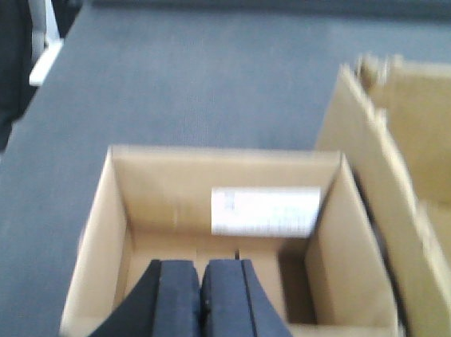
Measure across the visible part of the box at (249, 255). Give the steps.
Actual size ≈ 19.4 cm
Endpoints: (84, 233), (387, 274)
Apparent size = √((387 - 84)² + (274 - 233)²) = 306 px
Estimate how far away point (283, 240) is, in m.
0.38
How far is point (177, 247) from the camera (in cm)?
39.6
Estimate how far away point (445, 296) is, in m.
0.20
